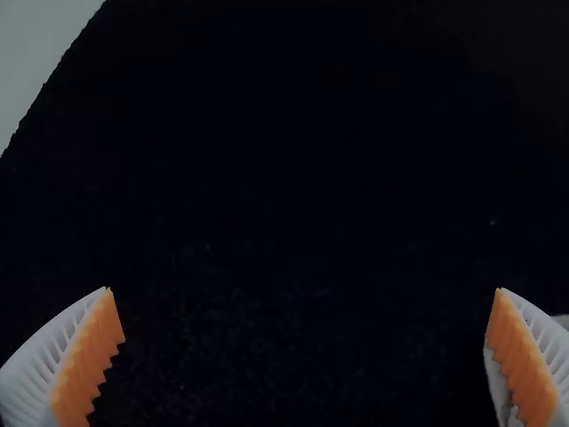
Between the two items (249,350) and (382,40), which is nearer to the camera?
(249,350)

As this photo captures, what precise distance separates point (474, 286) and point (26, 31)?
16.52 inches

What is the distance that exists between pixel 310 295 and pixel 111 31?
0.278 metres

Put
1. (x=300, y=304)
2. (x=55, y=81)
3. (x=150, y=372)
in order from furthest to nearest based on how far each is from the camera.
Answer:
1. (x=55, y=81)
2. (x=300, y=304)
3. (x=150, y=372)

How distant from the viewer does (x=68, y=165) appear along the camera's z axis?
10.42 inches

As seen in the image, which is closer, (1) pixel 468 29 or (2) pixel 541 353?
(2) pixel 541 353

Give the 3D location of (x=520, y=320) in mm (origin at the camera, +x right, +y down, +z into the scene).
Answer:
(48, 23, 102)

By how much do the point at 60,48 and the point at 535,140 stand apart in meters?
0.397

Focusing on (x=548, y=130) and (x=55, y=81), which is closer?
(x=55, y=81)

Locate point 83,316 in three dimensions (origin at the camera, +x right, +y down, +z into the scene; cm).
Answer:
(-5.3, 2.2, 10.0)

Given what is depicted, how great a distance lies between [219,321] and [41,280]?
0.100 meters

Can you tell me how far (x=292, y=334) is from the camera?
0.231m

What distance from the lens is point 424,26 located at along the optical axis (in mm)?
427

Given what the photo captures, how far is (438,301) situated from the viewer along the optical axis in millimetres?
255

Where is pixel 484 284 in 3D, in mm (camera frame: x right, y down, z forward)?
(101, 36, 266)

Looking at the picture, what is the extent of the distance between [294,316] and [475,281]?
4.22 inches

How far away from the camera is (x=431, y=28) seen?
42.6cm

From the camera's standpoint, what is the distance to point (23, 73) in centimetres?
30.5

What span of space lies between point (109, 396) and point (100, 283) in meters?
0.060

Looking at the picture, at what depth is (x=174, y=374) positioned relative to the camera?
20.8cm

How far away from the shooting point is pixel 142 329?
0.714 feet

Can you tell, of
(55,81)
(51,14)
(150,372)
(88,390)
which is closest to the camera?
(88,390)

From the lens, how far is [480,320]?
0.825ft
